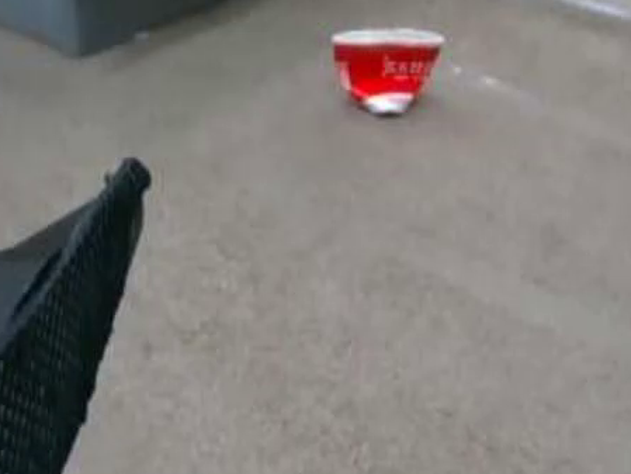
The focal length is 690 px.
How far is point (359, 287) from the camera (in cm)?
68.7
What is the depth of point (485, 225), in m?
0.78
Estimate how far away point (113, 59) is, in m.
1.04
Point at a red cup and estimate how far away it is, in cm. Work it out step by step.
Position in the image: (387, 63)
Endpoints: (339, 71), (430, 71)
Size in the image = 430 − 339 = 91 px
True size ≈ 12.8 cm
Depth = focal length × true size ÷ size in the image = 690 × 12.8 ÷ 91 = 97.1 cm
